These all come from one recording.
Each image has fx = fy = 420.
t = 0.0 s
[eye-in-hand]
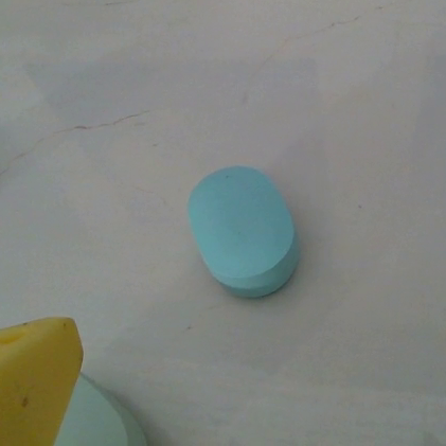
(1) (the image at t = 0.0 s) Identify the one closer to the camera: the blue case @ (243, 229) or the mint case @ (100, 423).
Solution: the mint case
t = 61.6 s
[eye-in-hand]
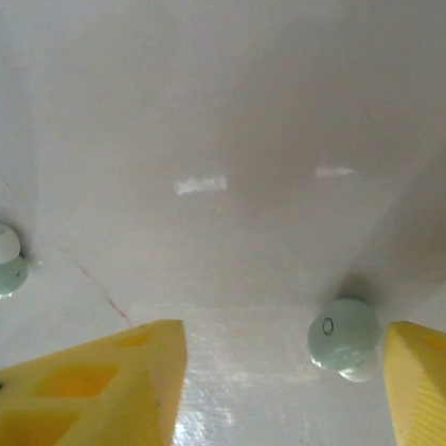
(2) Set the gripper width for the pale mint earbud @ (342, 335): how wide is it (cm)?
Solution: 1.7 cm
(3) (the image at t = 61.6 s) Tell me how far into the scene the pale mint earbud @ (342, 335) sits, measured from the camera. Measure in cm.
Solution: 10.3 cm
